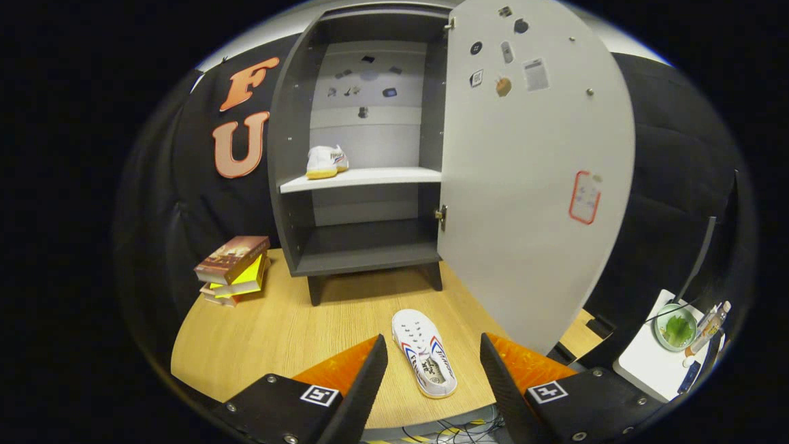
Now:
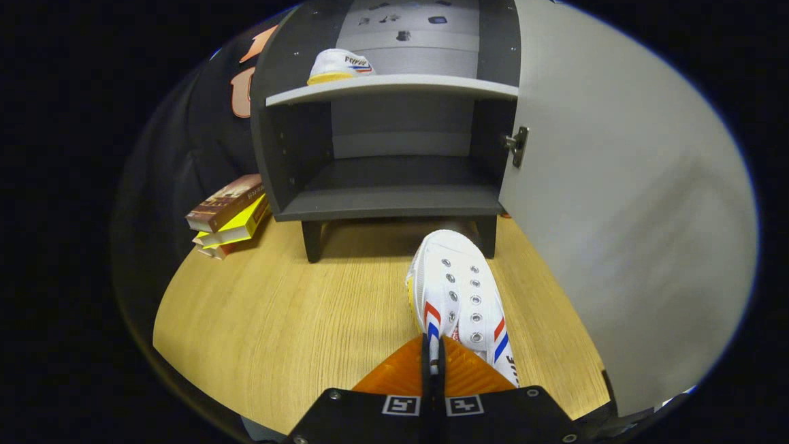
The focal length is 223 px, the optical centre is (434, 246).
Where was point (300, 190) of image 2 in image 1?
[302, 254]
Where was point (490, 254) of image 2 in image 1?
[439, 287]
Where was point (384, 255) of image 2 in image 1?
[366, 296]
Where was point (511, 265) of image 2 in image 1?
[455, 292]
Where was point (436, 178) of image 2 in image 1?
[394, 240]
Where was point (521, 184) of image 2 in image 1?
[448, 242]
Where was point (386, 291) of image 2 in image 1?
[372, 320]
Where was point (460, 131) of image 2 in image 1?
[409, 200]
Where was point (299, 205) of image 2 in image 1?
[306, 265]
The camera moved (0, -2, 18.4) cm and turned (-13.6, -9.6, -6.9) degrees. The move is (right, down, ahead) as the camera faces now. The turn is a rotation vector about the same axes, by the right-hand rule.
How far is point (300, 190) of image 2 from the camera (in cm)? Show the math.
In image 1: (302, 254)
Lens distortion: too large to triangulate
Estimated depth ≈ 32.7 cm
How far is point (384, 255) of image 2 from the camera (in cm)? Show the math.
In image 1: (366, 296)
Lens distortion: too large to triangulate
Estimated depth ≈ 38.0 cm
